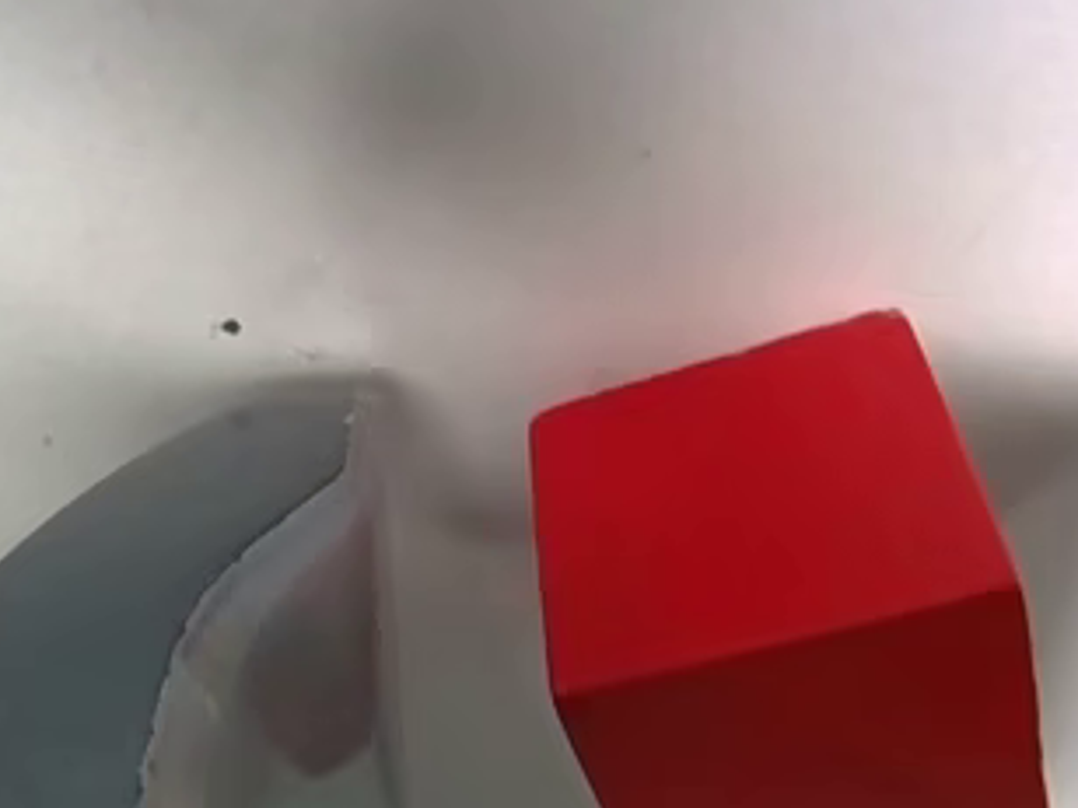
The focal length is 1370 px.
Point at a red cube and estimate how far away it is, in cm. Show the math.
Location: (785, 631)
Opposite edges: (549, 680), (1011, 565)
Size in the image = √((1011 − 549)² + (680 − 565)²) = 476 px
Physical size ≈ 3.8 cm
Depth = focal length × physical size ÷ size in the image = 1370 × 3.8 ÷ 476 = 10.9 cm
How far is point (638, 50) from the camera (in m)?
0.12
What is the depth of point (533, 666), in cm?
17.3
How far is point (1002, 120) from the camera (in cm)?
12.2
